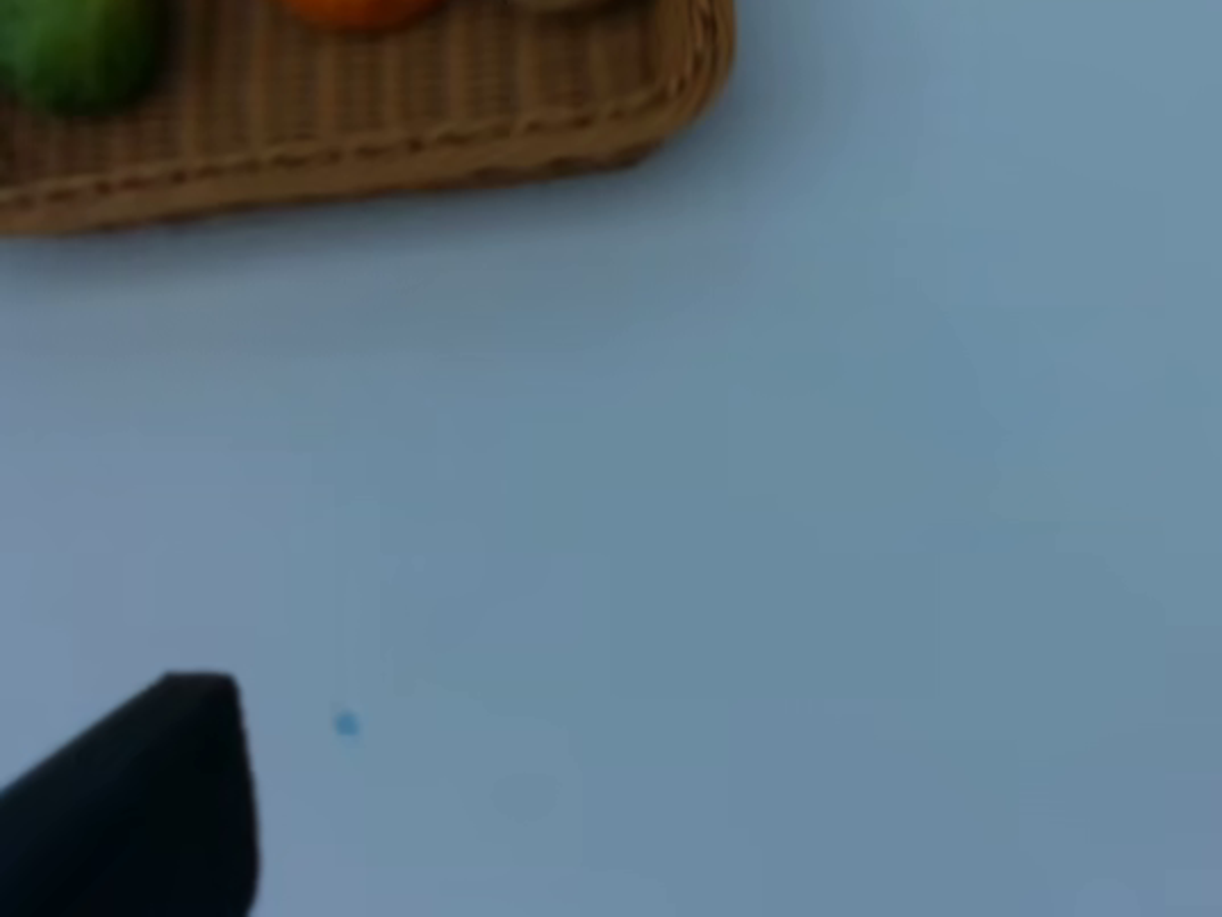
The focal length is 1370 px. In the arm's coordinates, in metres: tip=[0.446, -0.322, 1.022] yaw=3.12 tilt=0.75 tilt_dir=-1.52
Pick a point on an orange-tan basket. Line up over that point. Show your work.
Orange-tan basket: pixel (269, 110)
Spot straight below the gripper: (814, 845)
Offset right in the picture ≈ -0.190 m
Offset up in the picture ≈ 0.254 m
Picture right, in the arm's axes = (cos(yaw), sin(yaw)) = (cos(3.12), sin(3.12)) = (-1.000, 0.022)
Picture up, in the arm's axes = (-sin(yaw), cos(yaw)) = (-0.022, -1.000)
Move = offset right * picture right + offset up * picture up = -0.190 * (-1.000, 0.022) + 0.254 * (-0.022, -1.000) = (0.184, -0.258) m
Target = tip + move = (0.446, -0.322) + (0.184, -0.258) = (0.630, -0.580) m
Length of the move = sqrt(0.184^2 + (-0.258)^2) = 0.317 m
Lined up before the move (within 0.02 m)? 0.317 >= 0.02, so no
